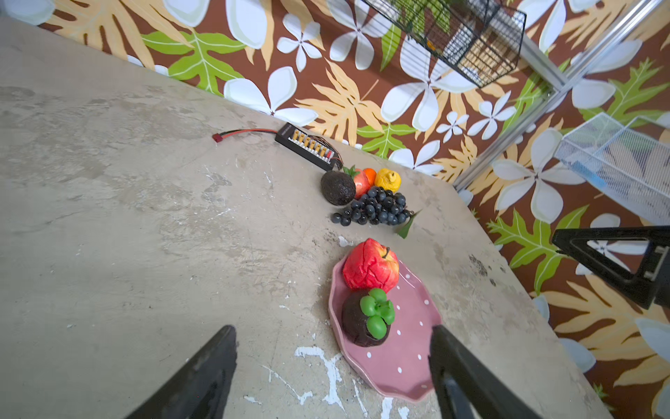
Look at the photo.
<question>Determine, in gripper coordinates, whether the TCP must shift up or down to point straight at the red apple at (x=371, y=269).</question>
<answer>For pointing at the red apple at (x=371, y=269), the required vertical shift in the end effector's frame is down.</answer>
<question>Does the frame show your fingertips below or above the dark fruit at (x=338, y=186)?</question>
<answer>The fingertips appear below the dark fruit at (x=338, y=186) in the frame.</answer>
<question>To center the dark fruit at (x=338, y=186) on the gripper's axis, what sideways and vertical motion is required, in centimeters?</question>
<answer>Aligning the claw with the dark fruit at (x=338, y=186) in the gripper's frame takes 1.0 cm to the right and 7.2 cm down.</answer>
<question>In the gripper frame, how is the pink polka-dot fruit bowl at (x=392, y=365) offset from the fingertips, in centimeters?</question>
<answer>You'd move 7.4 cm to the right, 21.2 cm down and 11.7 cm forward.</answer>
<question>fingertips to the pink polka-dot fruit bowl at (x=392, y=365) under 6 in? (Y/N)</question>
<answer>N</answer>
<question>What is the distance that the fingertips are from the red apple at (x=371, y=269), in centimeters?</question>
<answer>My estimate: 21.2 cm.</answer>
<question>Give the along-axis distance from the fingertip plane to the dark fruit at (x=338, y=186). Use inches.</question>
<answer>About 13.0 in along the axis.</answer>
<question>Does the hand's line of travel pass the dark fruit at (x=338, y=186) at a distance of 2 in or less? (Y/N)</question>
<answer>N</answer>
